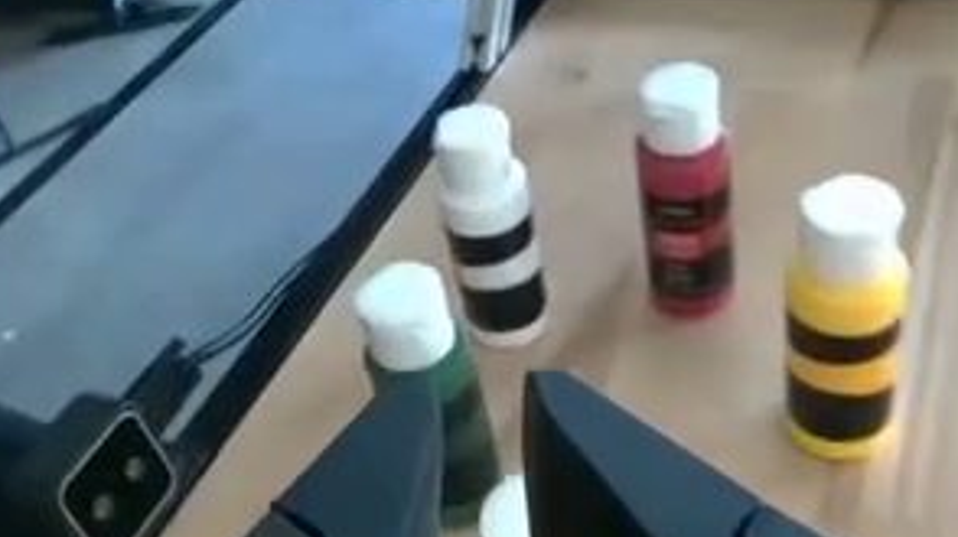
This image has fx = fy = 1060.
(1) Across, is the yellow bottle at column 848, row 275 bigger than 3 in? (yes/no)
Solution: No.
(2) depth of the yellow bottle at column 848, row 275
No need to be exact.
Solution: I'd estimate 30 cm.
